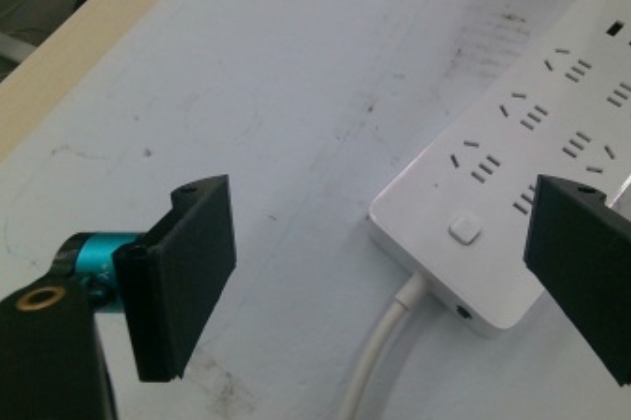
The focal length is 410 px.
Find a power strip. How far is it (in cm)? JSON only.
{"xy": [573, 117], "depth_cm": 21.4}
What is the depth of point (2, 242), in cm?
25.0
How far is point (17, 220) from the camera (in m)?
0.256
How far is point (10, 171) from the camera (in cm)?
27.4
